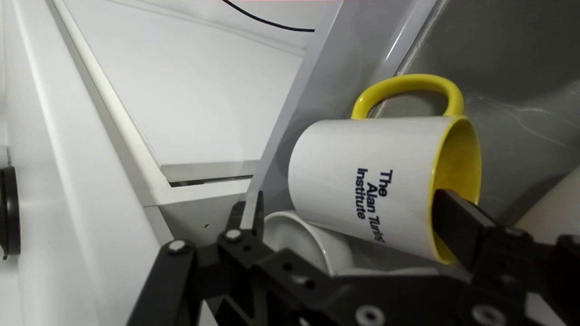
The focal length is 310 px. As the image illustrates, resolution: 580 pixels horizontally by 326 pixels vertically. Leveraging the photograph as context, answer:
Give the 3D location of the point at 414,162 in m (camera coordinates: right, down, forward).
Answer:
(0.063, 0.000, 0.152)

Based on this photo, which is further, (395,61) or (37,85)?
(37,85)

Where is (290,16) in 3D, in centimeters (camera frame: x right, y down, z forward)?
(1.4, -43.2, 91.9)

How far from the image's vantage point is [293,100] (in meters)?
0.224

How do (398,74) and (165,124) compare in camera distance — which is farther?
(165,124)

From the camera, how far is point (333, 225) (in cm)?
20.5

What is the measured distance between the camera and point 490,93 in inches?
7.63

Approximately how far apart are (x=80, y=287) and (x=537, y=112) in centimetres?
26.8

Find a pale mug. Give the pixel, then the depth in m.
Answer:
(333, 253), 0.233 m

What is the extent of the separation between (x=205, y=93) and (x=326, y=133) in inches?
9.46

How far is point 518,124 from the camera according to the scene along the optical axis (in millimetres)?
184

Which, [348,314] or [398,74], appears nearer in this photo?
[348,314]

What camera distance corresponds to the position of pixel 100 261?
15.1 cm

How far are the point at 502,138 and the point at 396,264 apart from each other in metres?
0.118

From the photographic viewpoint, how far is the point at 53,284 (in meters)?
0.233

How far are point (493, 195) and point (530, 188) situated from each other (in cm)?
1.9

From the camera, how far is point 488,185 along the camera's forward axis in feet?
0.645

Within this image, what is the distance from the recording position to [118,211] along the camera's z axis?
180 millimetres
